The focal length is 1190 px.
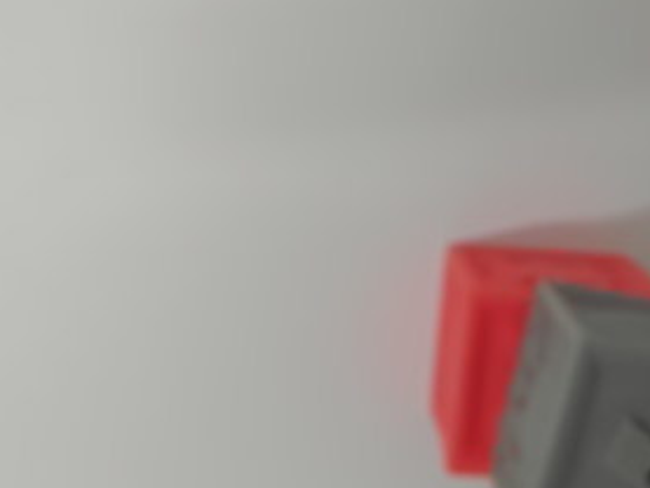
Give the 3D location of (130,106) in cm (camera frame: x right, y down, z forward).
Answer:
(-5.7, -4.0, 35.1)

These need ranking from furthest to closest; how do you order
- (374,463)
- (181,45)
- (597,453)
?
(374,463) → (181,45) → (597,453)

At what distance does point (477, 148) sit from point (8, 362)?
0.157 m

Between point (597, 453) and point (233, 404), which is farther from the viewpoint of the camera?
point (233, 404)

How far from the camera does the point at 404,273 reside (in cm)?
36.0

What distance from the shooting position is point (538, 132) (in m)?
0.353

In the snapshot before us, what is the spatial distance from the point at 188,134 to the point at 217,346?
0.213ft

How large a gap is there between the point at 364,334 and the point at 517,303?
6.8 cm

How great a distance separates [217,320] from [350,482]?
0.221 feet

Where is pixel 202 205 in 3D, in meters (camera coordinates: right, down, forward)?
(-0.037, -0.012, 0.356)

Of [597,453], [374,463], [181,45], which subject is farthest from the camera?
[374,463]

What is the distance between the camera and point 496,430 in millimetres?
314

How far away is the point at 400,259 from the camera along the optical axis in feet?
1.180

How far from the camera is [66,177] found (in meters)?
0.354

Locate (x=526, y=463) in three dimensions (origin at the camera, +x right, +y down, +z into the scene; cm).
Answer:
(4.7, 5.2, 27.8)

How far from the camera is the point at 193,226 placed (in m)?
0.357

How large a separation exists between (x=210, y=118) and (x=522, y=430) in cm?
13.2

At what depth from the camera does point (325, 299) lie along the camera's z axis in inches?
14.24

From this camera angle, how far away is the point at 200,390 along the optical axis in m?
0.367

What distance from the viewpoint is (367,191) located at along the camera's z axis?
35.6 centimetres

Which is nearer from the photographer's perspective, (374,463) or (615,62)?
(615,62)

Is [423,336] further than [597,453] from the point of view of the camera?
Yes

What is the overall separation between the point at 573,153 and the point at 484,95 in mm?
32
